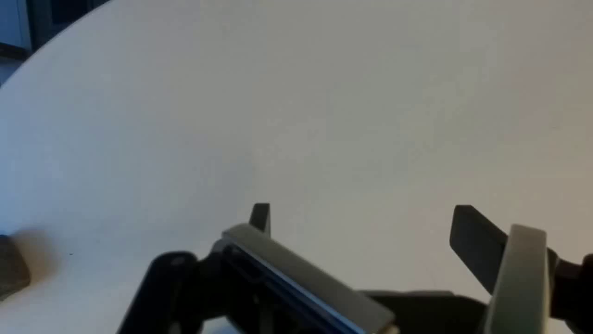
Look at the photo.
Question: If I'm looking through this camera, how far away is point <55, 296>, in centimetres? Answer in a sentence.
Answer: From the viewpoint of this photo, point <55, 296> is 31.6 cm away.

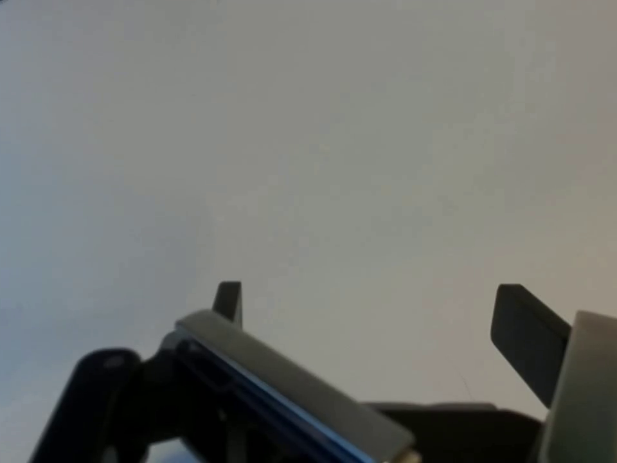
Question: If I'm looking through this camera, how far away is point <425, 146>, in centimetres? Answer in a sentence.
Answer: From the viewpoint of this photo, point <425, 146> is 22.9 cm away.

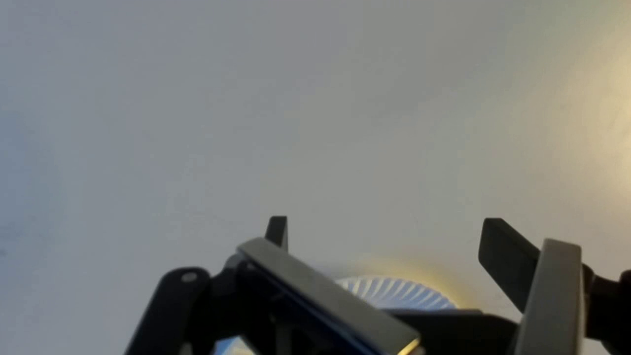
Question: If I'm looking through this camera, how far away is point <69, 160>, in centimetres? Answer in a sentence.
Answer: From the viewpoint of this photo, point <69, 160> is 21.9 cm away.

